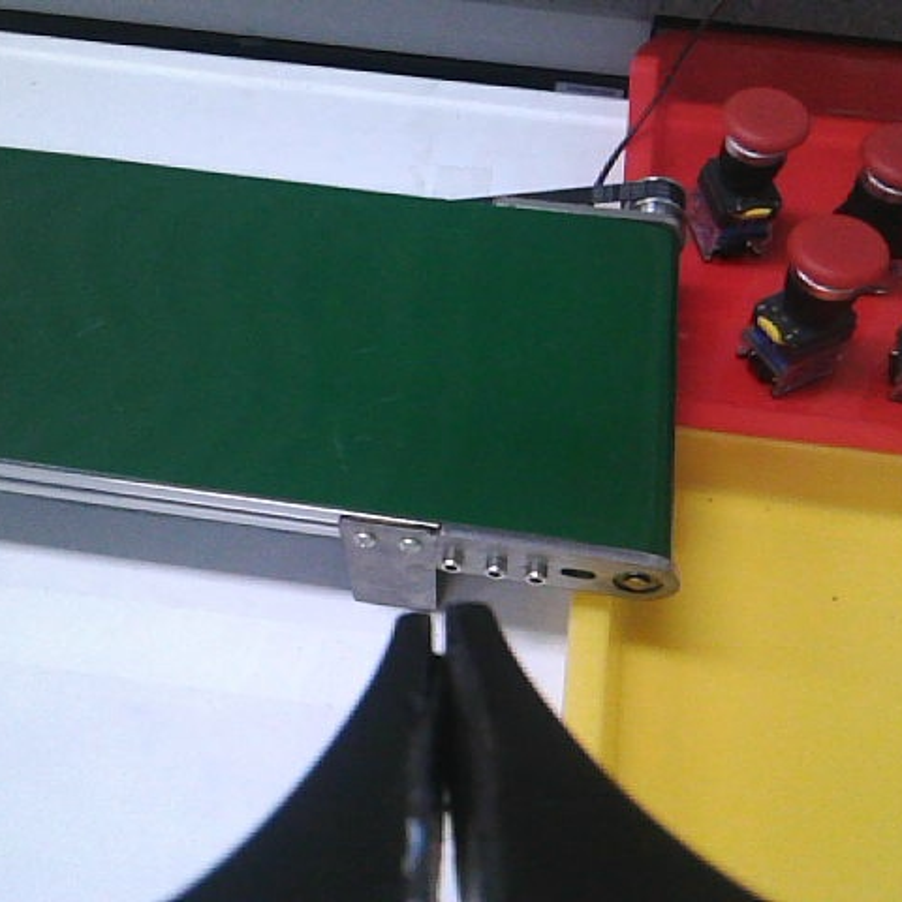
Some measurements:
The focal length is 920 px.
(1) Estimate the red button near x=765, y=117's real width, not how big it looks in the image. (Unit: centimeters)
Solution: Approximately 3 cm.
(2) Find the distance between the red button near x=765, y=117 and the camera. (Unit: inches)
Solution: Approximately 16 in.
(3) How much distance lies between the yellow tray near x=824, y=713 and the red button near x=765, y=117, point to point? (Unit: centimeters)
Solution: Approximately 24 cm.
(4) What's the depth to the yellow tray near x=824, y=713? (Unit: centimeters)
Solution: Approximately 34 cm.
